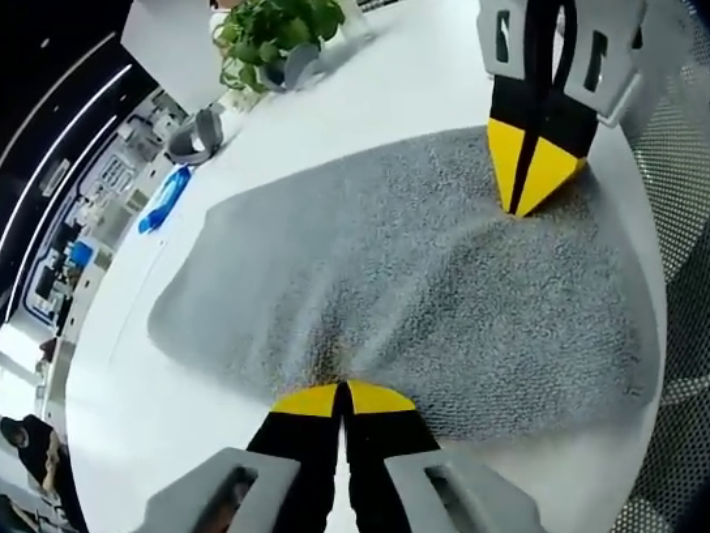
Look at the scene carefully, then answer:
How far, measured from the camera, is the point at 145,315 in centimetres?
29.6

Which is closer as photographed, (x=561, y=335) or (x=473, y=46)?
(x=561, y=335)

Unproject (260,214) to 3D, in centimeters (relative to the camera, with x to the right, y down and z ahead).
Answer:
(-8.0, -4.3, 22.1)

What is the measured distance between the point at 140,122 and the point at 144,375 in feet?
21.308

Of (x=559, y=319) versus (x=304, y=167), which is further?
(x=304, y=167)

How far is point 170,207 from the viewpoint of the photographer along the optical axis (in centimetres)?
48.7

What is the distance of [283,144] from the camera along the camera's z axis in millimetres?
334

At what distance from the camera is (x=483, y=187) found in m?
0.136

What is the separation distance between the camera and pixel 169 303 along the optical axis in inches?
9.31

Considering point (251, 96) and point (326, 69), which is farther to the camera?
point (251, 96)

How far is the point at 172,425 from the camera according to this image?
0.169m

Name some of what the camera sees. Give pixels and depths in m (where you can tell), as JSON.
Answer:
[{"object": "plant", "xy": [278, 21]}, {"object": "grey towel", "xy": [415, 280], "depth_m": 0.128}]

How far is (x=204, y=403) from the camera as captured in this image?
0.541 ft

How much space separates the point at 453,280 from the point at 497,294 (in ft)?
0.071

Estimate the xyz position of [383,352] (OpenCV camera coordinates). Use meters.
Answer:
(0.013, 0.038, 0.119)

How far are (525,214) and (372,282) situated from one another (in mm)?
87

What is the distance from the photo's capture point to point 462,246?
0.124 meters

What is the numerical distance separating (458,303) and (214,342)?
0.162 m
